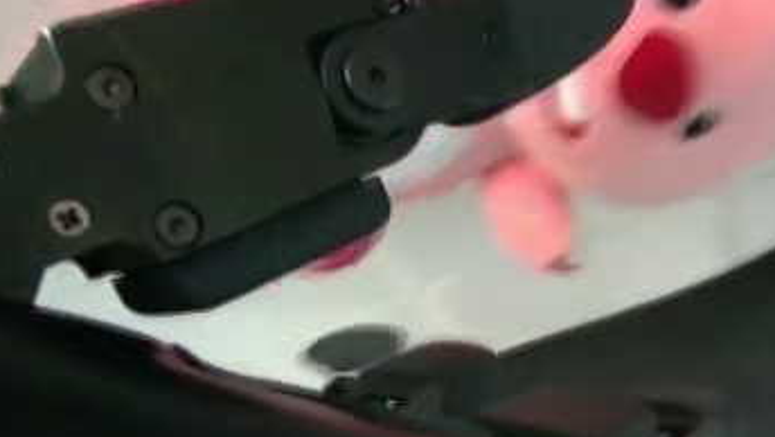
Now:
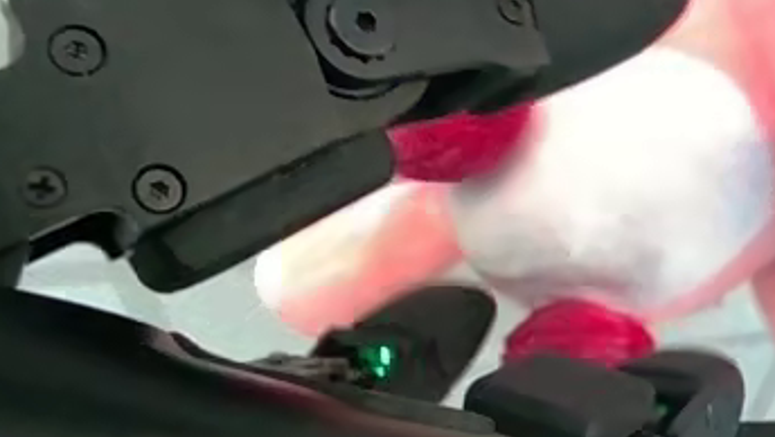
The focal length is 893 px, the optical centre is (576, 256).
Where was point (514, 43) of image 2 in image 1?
moved
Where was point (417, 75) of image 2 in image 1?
on the gripper
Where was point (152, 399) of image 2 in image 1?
on the gripper
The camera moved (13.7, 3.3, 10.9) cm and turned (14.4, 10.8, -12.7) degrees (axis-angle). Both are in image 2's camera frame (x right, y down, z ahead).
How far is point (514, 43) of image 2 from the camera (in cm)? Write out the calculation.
Match in image 1: it moved, so can't triangulate
Estimated depth ≈ 9.8 cm
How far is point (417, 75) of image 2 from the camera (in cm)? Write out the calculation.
Match in image 1: it moves with the camera, so can't triangulate
Estimated depth ≈ 9.0 cm
